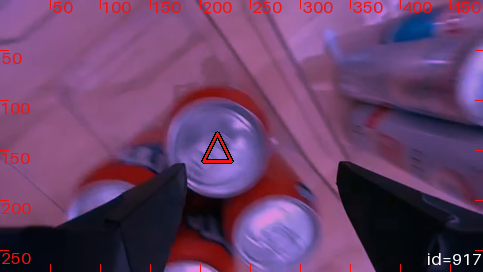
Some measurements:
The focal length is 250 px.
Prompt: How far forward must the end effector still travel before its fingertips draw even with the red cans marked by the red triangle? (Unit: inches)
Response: roughly 1.4 in

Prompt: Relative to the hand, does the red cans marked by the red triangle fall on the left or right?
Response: left

